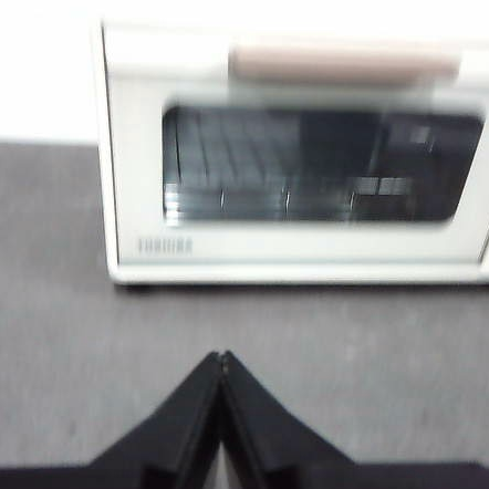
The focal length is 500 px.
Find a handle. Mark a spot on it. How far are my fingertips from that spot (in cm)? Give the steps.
Where the fingertips would meet: pixel (223, 386), depth ≈ 12.3 cm
Handle: pixel (251, 61), depth ≈ 30.6 cm
Ahead = object depth − fingertip depth = 30.6 − 12.3 = 18.3 cm
Right of the fingertips ≈ 1.9 cm
Down from the fingertips ≈ -15.4 cm
Total distance = √(ahead² + right² + down²) = √(18.3² + 1.9² + (-15.4)²) = 24.0 cm
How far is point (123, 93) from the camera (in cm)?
32.1
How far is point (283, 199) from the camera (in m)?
0.371
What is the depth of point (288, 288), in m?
0.443
